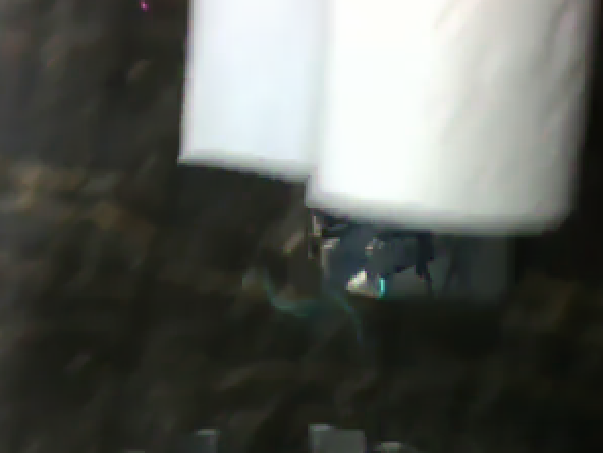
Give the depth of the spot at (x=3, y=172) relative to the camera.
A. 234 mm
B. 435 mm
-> B
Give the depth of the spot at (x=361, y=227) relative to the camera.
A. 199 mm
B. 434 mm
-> B
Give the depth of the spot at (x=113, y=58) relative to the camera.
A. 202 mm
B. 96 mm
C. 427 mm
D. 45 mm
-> C
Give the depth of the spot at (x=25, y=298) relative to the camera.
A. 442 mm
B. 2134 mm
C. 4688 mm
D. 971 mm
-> A
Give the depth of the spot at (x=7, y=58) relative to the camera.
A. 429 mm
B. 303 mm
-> A
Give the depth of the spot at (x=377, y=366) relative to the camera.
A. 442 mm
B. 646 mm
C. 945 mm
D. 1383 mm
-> A
